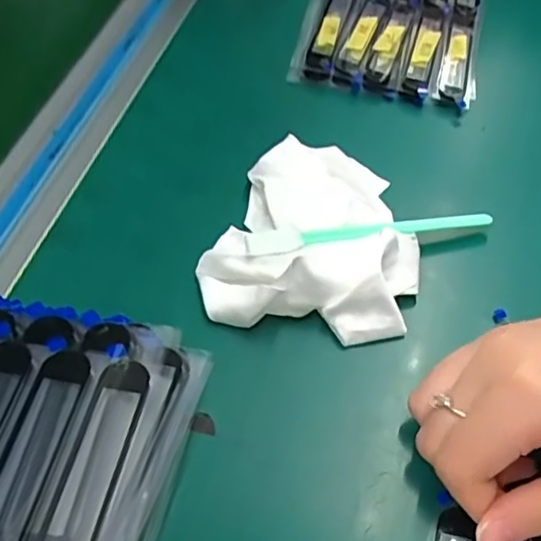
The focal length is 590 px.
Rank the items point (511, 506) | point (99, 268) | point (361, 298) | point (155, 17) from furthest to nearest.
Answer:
point (155, 17) → point (99, 268) → point (361, 298) → point (511, 506)

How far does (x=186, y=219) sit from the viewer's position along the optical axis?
1.003ft

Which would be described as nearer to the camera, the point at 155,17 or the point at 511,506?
the point at 511,506

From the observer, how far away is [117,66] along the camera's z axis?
367mm

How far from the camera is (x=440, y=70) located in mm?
357

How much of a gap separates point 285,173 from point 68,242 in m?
0.109

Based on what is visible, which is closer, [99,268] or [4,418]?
[4,418]

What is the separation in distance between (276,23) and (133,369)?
272 millimetres

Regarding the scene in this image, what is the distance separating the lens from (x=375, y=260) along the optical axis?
253mm

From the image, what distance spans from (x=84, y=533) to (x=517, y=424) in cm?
13.7

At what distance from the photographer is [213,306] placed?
26.6cm

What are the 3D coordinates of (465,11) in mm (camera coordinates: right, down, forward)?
(126, -163, 383)

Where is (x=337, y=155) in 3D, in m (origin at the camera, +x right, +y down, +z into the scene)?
(0.037, -0.058, 0.316)

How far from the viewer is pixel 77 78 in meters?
0.360

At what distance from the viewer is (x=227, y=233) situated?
0.975 feet

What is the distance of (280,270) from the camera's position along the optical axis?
26.0 cm

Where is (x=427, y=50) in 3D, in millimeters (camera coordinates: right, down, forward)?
(96, -130, 362)

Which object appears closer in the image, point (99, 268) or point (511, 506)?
point (511, 506)

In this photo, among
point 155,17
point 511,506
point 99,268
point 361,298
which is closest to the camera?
point 511,506

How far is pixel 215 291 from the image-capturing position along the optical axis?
26.9 cm

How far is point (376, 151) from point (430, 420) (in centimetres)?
44.0

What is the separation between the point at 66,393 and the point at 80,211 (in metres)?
0.131

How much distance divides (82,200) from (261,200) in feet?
0.282
